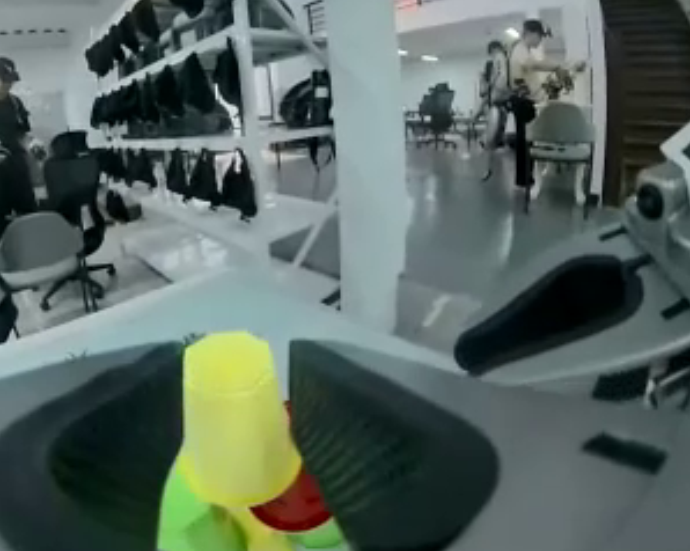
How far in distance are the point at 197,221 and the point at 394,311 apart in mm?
1079

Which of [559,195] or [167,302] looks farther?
[559,195]

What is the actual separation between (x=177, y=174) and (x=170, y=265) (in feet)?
3.220

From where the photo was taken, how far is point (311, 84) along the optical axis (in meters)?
1.445

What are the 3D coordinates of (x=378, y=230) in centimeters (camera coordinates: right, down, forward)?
(15.2, -19.5, 159.4)

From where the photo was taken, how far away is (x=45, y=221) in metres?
1.185

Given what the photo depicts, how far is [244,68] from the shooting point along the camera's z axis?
3.401 ft

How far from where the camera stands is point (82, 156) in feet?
5.330

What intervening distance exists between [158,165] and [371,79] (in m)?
1.286

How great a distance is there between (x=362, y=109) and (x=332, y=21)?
0.400 meters

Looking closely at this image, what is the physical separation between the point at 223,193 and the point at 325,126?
0.581 metres

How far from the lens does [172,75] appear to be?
4.124 ft

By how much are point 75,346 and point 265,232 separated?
1.015 metres

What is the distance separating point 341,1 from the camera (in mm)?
1154

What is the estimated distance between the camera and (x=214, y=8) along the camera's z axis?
1.139m

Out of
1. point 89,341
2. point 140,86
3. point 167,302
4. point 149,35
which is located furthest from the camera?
point 140,86

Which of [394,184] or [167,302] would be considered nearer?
[167,302]

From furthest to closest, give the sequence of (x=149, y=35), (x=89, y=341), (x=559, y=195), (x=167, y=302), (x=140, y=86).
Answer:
(x=559, y=195) > (x=140, y=86) > (x=149, y=35) > (x=167, y=302) > (x=89, y=341)

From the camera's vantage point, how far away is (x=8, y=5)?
1714 mm

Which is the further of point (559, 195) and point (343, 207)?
point (559, 195)

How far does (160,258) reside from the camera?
234.2 centimetres

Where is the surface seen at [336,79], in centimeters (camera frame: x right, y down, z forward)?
(0.3, -80.6, 133.1)

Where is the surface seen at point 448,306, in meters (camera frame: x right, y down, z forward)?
(0.505, 0.161, 1.825)
